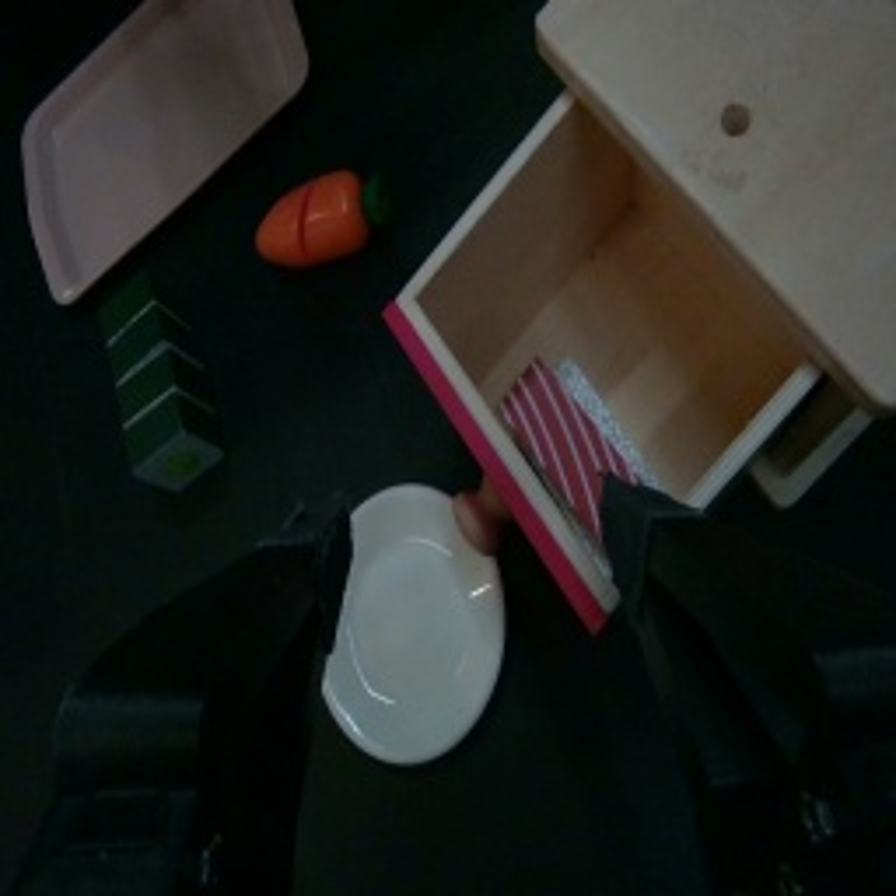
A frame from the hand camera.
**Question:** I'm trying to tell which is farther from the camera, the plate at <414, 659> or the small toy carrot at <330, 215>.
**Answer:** small toy carrot

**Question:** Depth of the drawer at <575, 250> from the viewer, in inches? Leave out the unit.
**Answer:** 10.5

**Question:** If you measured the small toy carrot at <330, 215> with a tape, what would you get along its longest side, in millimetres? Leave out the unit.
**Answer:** 82

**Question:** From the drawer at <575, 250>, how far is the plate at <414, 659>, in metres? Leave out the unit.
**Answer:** 0.168

